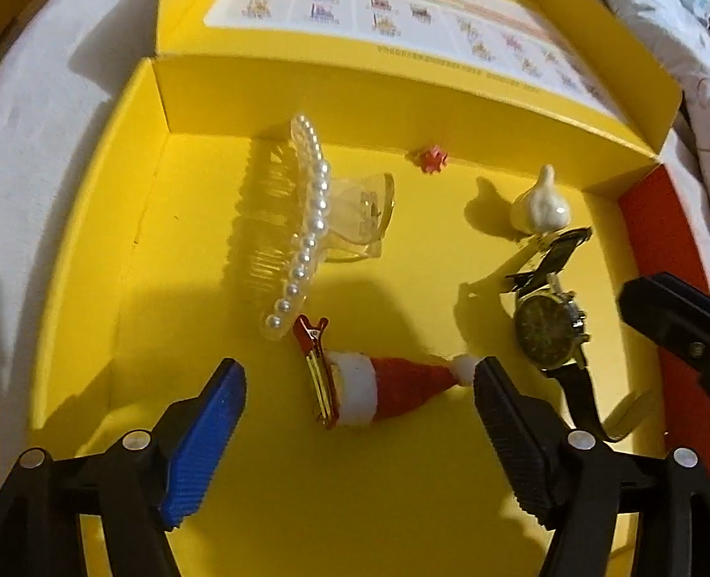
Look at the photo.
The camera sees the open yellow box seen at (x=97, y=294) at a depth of 5.2 in.
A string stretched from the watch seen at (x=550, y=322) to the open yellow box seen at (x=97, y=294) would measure 7.6 in.
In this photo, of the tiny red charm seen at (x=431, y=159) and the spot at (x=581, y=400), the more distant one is the tiny red charm seen at (x=431, y=159).
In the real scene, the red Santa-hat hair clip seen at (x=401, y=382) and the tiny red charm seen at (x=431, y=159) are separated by 5.0 in, point to point.
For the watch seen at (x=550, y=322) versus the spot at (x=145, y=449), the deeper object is the watch seen at (x=550, y=322).
